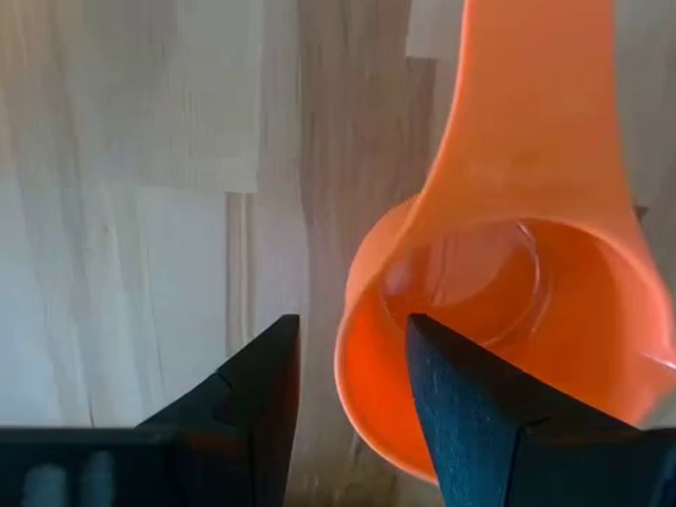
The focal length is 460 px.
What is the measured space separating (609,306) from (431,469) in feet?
0.225

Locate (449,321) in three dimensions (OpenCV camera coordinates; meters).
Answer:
(0.041, 0.025, 0.168)

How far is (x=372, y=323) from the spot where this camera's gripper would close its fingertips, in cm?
4.0

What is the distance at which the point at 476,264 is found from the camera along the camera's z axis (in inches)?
6.37

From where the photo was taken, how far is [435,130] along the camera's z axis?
14.9cm

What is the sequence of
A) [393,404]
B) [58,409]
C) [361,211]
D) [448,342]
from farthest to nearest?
[58,409], [361,211], [393,404], [448,342]

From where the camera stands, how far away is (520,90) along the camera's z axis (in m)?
0.098

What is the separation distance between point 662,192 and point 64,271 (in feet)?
0.708

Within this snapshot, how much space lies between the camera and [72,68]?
0.144 meters

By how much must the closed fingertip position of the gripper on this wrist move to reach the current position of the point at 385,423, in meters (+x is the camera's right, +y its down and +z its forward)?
(0.009, 0.029, 0.022)

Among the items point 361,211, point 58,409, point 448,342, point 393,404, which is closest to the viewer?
point 448,342

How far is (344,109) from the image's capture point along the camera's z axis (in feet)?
0.484

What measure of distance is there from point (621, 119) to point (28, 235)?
0.688ft

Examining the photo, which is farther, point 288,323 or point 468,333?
point 468,333

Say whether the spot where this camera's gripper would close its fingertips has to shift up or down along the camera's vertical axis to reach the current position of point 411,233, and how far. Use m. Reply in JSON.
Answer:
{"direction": "up", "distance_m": 0.025}

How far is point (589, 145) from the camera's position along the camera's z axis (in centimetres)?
10.2

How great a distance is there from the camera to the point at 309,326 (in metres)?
0.177

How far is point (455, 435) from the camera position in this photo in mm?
79

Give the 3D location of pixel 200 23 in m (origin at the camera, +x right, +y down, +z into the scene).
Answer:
(-0.042, -0.071, 0.138)

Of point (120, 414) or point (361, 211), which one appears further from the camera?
point (120, 414)

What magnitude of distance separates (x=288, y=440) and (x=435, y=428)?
0.093ft

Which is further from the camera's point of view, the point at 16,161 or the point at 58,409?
the point at 58,409

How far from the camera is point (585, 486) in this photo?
49mm

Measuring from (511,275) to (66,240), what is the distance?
6.43 inches

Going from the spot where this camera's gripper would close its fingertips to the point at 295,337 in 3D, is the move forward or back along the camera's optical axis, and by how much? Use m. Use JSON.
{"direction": "back", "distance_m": 0.018}

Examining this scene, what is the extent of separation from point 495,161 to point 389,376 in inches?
3.04

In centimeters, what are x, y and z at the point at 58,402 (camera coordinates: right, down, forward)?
(-12.4, 6.6, 19.5)
